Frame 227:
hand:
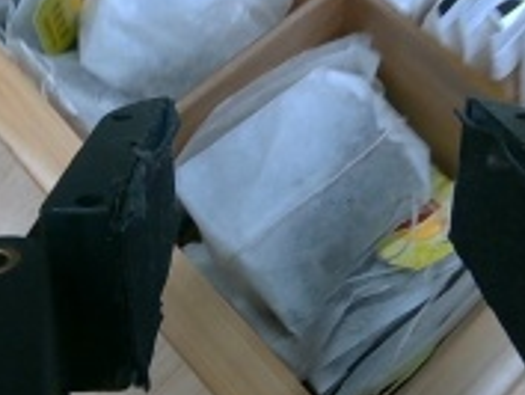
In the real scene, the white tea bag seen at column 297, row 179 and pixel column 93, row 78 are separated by 64 millimeters, point to point.
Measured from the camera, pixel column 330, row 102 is 139 millimeters away.
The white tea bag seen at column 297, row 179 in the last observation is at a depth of 131 millimeters.
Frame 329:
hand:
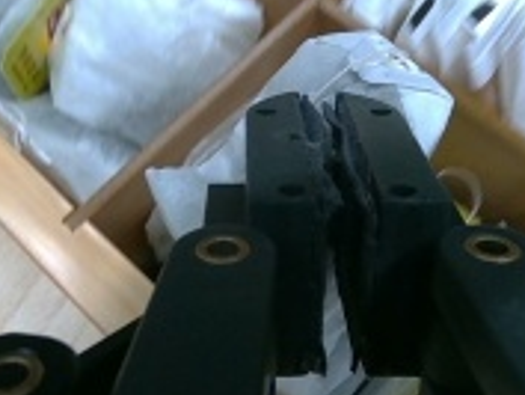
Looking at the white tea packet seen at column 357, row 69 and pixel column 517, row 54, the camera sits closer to the white tea packet seen at column 357, row 69.
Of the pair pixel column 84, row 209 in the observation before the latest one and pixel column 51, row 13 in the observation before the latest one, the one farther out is pixel column 51, row 13 in the observation before the latest one.
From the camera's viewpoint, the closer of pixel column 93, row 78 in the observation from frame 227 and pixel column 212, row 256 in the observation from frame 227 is pixel column 212, row 256 in the observation from frame 227.
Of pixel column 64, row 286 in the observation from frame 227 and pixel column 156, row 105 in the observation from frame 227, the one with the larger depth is pixel column 156, row 105 in the observation from frame 227.
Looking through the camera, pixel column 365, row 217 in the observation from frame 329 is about 86 millimeters away.
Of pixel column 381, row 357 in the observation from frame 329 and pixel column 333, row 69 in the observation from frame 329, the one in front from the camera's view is pixel column 381, row 357 in the observation from frame 329.
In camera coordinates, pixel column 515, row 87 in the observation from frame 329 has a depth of 141 millimeters.
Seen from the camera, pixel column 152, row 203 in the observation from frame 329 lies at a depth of 132 millimeters.
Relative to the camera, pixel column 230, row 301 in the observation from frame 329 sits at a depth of 68 millimeters.
